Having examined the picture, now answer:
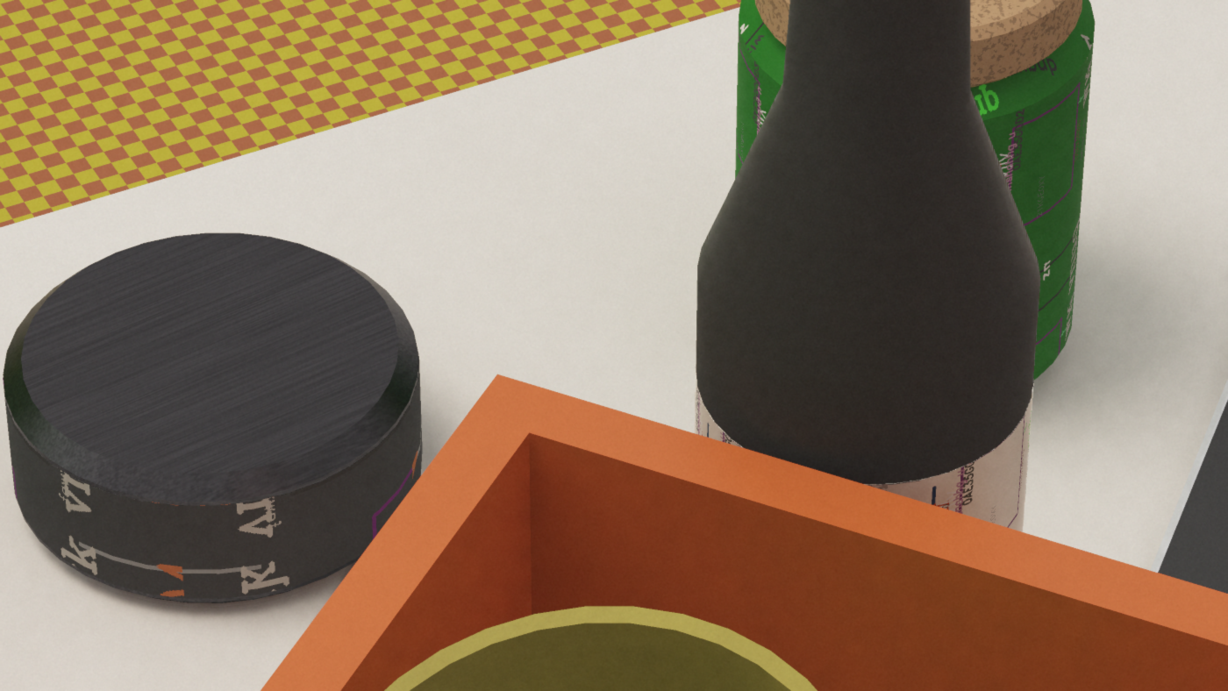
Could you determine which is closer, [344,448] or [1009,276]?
[1009,276]

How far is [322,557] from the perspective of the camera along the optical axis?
99.8cm

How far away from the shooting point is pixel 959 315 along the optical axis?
841 mm

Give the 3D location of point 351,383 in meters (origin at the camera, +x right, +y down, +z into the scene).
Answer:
(-0.053, 0.008, 1.001)

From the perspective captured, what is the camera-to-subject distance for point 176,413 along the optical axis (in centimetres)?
99.4

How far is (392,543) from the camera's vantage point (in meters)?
0.84

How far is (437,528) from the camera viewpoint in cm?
84.0

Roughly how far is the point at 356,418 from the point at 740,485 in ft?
0.53

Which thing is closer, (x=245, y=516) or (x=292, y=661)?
(x=292, y=661)

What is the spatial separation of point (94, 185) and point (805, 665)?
4.982 ft

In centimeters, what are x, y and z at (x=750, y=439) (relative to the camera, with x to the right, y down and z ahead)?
(2.4, 1.6, 86.0)

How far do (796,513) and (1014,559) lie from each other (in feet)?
0.12

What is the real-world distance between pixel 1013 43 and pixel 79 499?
0.681 feet

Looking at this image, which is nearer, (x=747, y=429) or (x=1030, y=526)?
(x=747, y=429)

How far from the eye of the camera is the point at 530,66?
2.42 metres

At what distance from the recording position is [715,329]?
856 mm

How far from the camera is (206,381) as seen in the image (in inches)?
39.41

